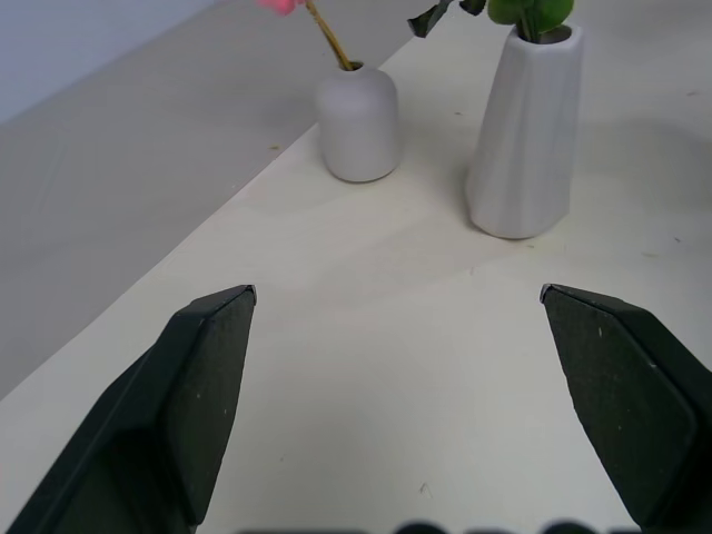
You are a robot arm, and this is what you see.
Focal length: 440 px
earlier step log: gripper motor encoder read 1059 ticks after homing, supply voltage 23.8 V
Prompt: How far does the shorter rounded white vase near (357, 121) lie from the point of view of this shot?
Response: 348 millimetres

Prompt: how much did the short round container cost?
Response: can't tell from the photo

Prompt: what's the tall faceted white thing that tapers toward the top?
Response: a vase

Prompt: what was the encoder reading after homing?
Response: 1059 ticks

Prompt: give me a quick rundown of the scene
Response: A wrist or gripper camera looks down at a white tabletop with two dark gripper fingers at the left and right edges. Two white vases stand toward the back, one short and round with a pink flower's stem in it, the other taller with green leaves. The space between the fingers is empty, and there are a few small specks on the table.

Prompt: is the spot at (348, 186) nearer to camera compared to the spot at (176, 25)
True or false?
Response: True

